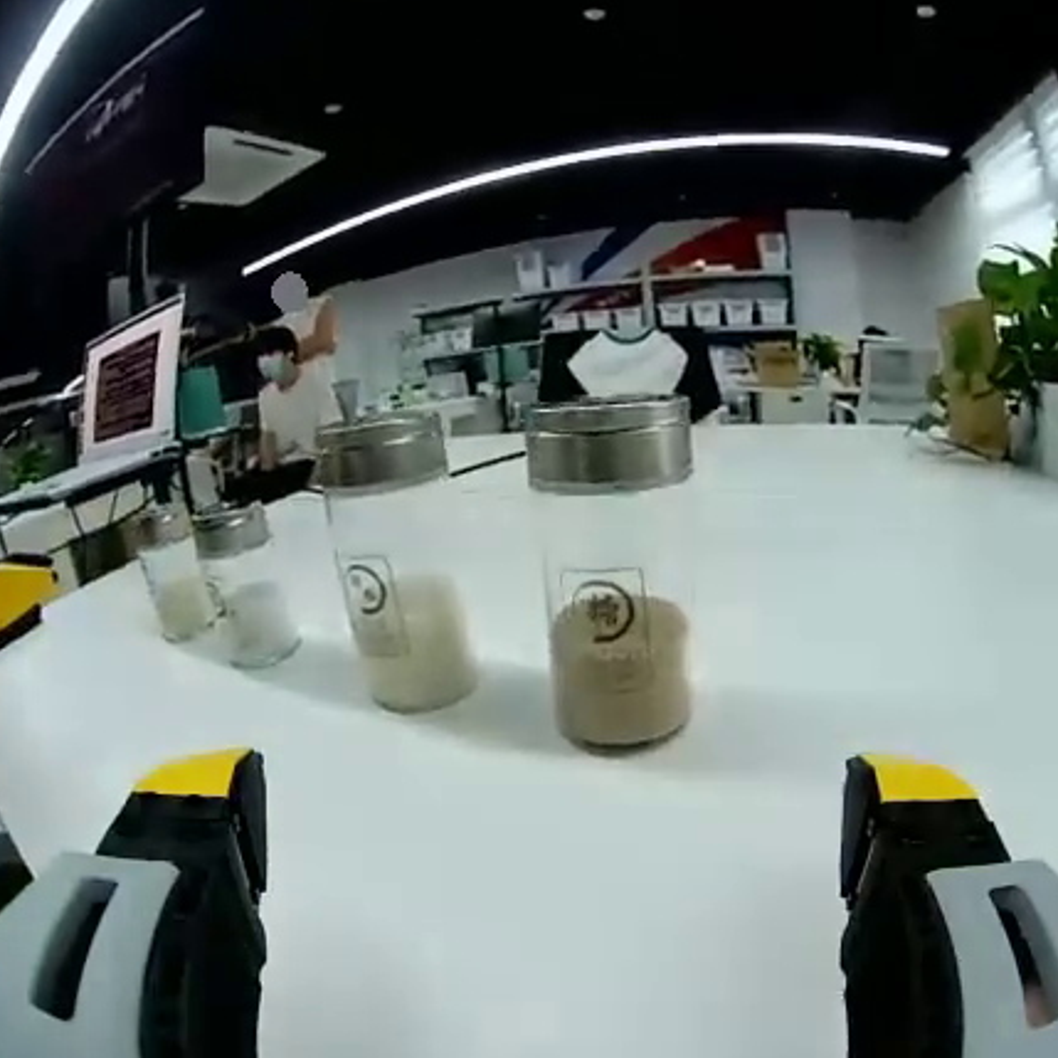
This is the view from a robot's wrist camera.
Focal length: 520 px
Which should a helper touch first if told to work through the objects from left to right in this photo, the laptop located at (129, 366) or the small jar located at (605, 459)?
the laptop

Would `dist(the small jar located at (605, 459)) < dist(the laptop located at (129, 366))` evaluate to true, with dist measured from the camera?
yes

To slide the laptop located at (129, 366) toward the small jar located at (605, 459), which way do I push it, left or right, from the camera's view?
right

